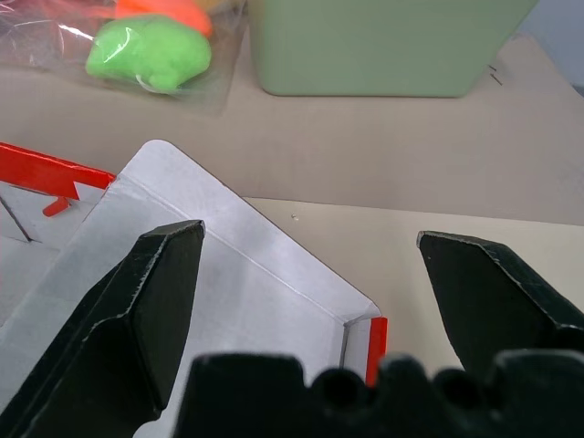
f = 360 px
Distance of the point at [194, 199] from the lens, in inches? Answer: about 5.1 inches
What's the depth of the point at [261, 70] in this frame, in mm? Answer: about 262 millimeters
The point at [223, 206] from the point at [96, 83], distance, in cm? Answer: about 19.8 centimeters
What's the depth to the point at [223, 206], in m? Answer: about 0.135 meters
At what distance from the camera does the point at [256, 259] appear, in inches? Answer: about 5.9 inches
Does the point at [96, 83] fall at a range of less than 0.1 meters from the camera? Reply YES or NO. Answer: NO
